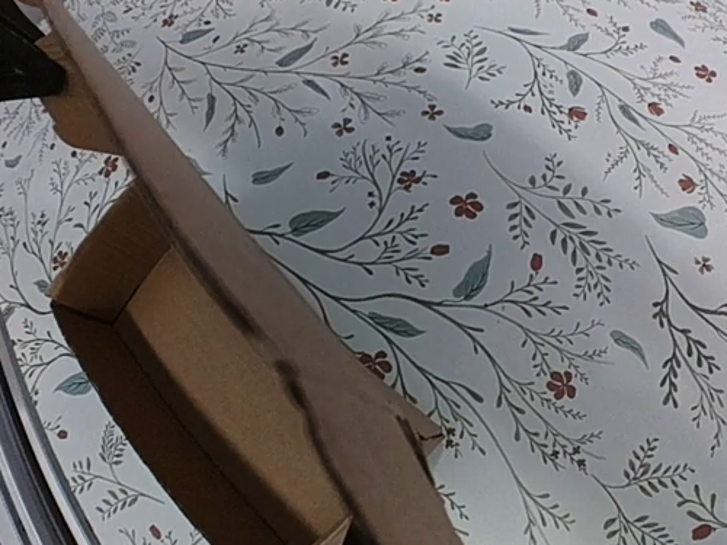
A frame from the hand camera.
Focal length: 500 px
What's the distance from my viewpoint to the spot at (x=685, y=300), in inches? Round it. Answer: 8 inches
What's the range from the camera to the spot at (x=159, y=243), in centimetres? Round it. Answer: 25 centimetres
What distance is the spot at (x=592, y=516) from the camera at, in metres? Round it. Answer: 0.19 metres
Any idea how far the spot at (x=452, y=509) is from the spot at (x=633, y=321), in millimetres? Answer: 123 millimetres
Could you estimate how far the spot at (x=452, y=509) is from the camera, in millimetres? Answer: 200 millimetres
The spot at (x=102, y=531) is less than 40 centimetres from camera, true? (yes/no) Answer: yes
